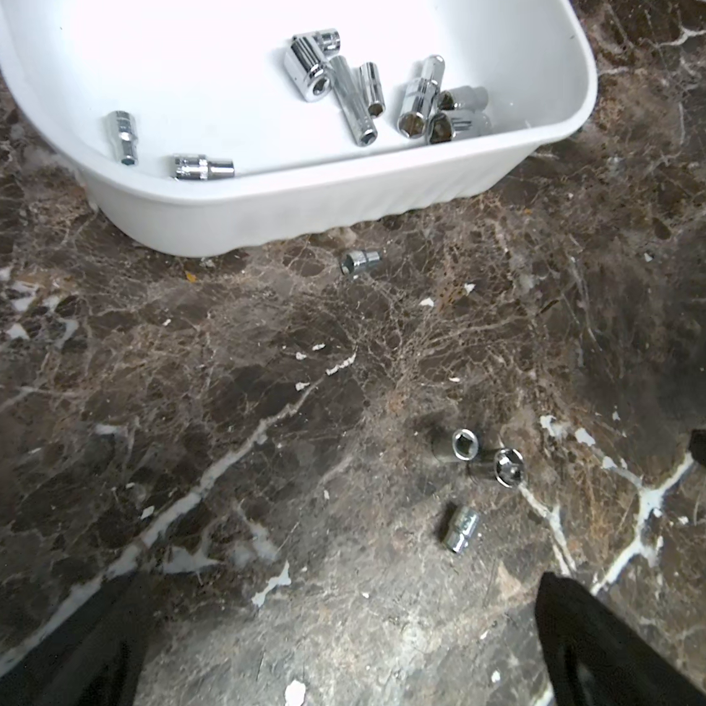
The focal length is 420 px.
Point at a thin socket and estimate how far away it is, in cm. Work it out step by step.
Pixel: (361, 125)
Opposite edges: (333, 57), (369, 144)
Size in pixels = √((369 − 333)² + (144 − 57)²) = 94 px
Actual size ≈ 5.0 cm
Depth = focal length × actual size / size in pixels = 420 × 5.0 / 94 = 22.3 cm
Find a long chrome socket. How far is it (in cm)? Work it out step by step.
Pixel: (192, 166)
Opposite edges: (174, 167), (233, 167)
Size in pixels = 233 − 174 = 59 px
Actual size ≈ 2.6 cm
Depth = focal length × actual size / size in pixels = 420 × 2.6 / 59 = 18.5 cm
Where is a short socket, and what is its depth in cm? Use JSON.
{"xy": [304, 52], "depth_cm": 21.5}
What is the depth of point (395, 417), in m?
0.197
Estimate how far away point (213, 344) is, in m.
0.179
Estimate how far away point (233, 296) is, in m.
0.187
